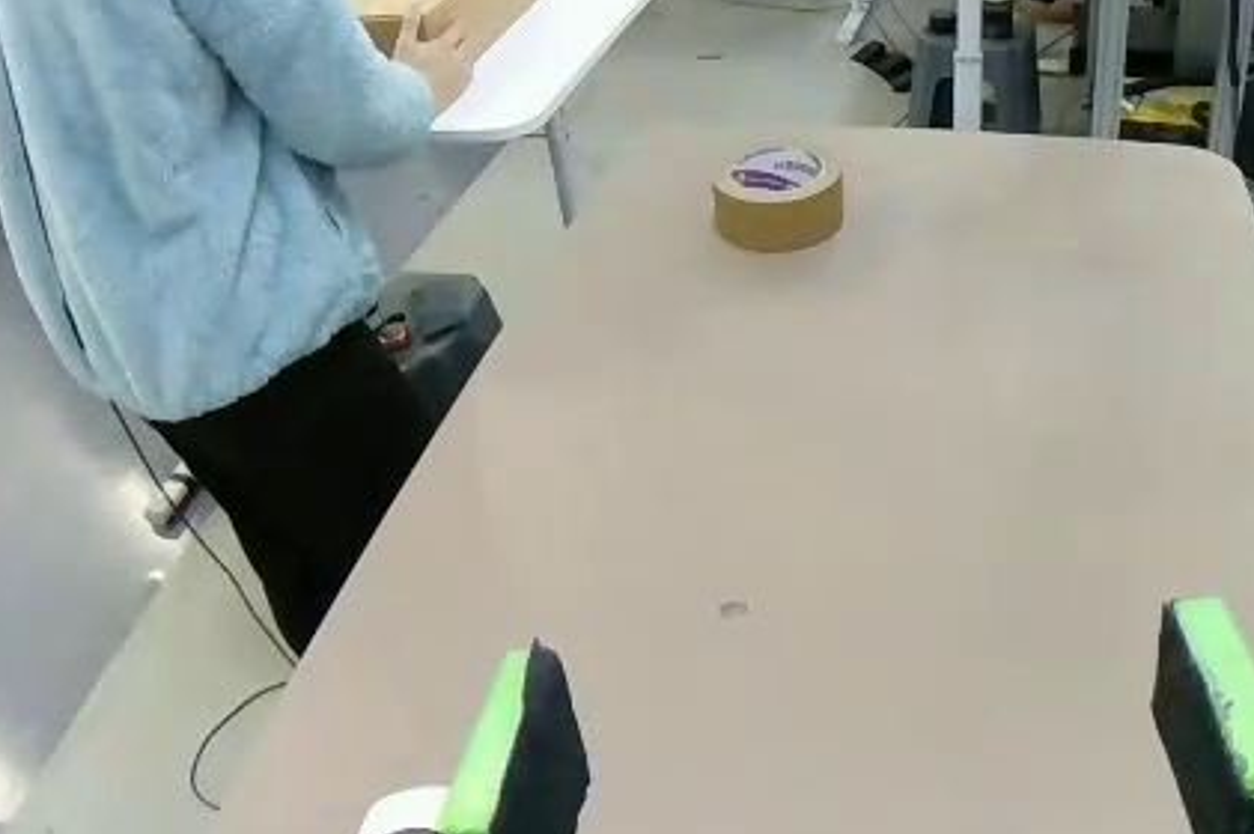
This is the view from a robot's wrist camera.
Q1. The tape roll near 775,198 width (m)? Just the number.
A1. 0.104

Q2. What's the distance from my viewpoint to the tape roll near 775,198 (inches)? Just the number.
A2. 33.5

